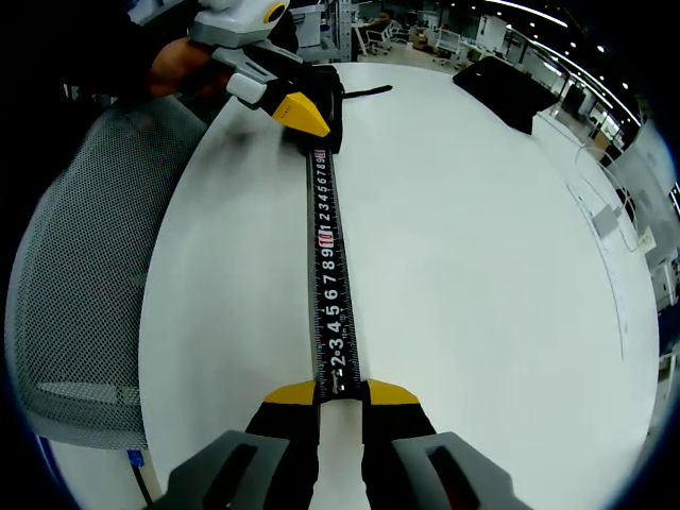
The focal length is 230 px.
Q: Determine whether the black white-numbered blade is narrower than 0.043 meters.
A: yep
